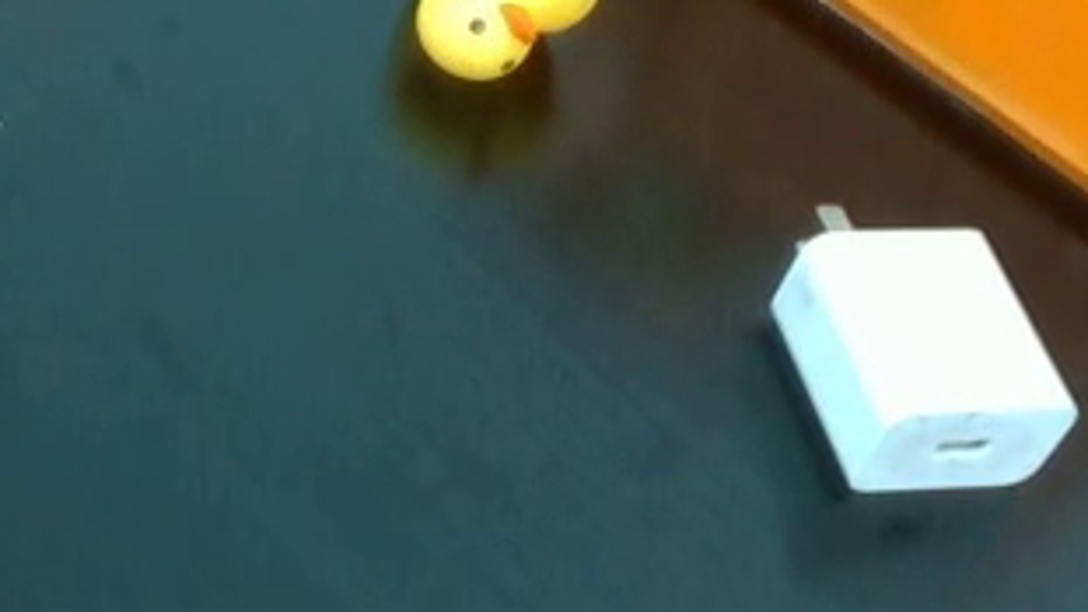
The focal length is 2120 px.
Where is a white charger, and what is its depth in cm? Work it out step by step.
Position in the image: (921, 361)
Edges: (850, 225), (981, 488)
Size in the image = √((981 - 850)² + (488 - 225)²) = 294 px
Actual size ≈ 6.6 cm
Distance = focal length · actual size / size in the image = 2120 · 6.6 / 294 = 47.6 cm
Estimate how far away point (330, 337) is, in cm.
46.5
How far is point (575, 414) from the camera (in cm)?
46.8
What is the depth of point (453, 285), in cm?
48.3
